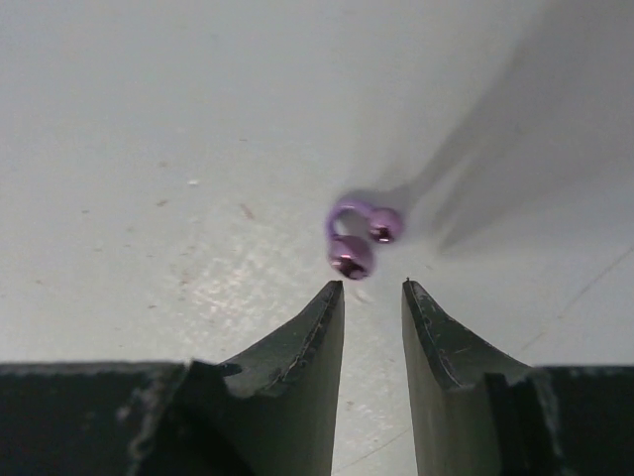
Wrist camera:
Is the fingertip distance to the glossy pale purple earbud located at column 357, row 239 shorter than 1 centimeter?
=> no
